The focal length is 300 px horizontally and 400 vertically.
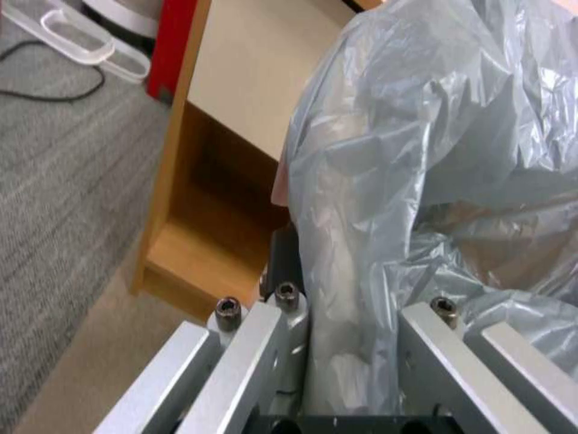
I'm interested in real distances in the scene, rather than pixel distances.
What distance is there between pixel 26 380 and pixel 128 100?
576 mm

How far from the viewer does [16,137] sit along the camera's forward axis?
1.723 feet

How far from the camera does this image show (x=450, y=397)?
69mm

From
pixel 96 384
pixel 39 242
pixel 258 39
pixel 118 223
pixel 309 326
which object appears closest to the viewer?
pixel 309 326

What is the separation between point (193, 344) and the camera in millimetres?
80

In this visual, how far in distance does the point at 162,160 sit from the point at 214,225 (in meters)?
0.20

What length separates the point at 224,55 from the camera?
12.08 inches

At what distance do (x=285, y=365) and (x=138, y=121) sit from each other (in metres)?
0.78

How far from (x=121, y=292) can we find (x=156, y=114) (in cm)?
45.8

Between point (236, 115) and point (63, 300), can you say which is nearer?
point (236, 115)

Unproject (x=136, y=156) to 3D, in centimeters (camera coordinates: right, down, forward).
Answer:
(-34.8, -10.2, 66.2)

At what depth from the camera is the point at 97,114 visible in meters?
0.68

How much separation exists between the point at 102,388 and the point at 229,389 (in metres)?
0.41

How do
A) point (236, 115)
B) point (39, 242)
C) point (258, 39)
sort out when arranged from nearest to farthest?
point (258, 39)
point (236, 115)
point (39, 242)

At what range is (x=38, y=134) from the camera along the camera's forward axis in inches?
21.81

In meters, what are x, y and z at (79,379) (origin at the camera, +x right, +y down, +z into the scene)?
(-0.266, 0.153, 0.368)

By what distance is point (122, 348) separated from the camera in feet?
1.36

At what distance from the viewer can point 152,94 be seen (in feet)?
2.77

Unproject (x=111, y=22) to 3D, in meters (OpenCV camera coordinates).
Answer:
(-0.534, -0.432, 0.869)

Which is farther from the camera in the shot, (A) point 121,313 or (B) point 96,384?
(A) point 121,313

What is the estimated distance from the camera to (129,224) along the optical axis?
0.55 m

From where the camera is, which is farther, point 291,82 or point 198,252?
point 198,252

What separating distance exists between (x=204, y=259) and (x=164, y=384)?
440mm
